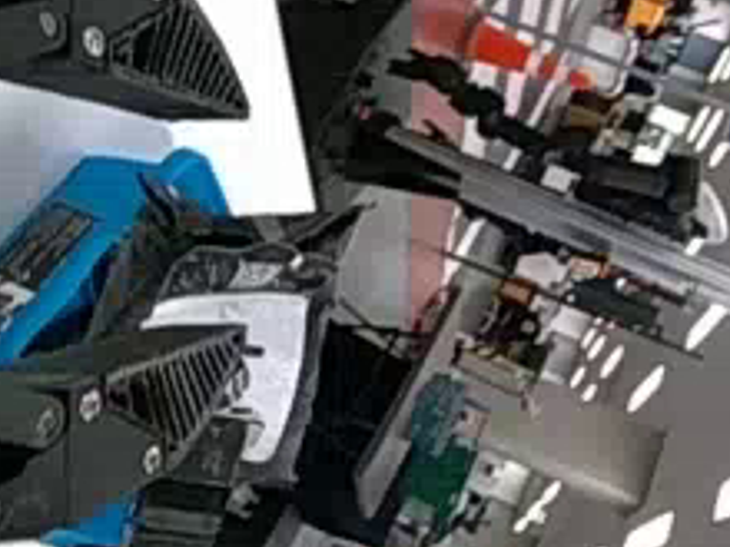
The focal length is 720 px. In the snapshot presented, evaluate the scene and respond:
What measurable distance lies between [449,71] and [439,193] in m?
0.354

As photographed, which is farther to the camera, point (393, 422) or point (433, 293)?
point (433, 293)

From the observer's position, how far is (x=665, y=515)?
5996 mm

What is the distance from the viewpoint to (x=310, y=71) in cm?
191.8

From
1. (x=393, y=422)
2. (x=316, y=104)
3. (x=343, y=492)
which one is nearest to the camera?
(x=316, y=104)

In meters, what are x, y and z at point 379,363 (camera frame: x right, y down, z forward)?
(0.075, 0.371, 3.067)

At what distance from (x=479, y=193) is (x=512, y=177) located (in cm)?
10.7

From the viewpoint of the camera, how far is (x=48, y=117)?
1.502 ft

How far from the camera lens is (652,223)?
1893mm

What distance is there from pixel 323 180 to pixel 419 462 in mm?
1681

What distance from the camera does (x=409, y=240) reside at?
16.633 ft

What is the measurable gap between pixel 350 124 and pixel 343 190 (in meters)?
0.242

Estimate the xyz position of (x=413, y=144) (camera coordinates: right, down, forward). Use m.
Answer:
(0.145, -0.381, 2.092)

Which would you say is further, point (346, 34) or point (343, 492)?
point (343, 492)

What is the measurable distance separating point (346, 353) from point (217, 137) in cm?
252.5

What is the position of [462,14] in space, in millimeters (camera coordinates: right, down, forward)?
(521, -1383, 3711)

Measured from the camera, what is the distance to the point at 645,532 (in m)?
6.225

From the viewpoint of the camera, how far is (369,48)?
194.0 cm

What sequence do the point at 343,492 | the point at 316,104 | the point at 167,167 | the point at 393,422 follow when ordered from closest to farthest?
1. the point at 167,167
2. the point at 316,104
3. the point at 393,422
4. the point at 343,492

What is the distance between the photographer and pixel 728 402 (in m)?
5.627

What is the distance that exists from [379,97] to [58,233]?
175.1 centimetres

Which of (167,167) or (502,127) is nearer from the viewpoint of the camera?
(167,167)

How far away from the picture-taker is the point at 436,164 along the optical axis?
205.6cm
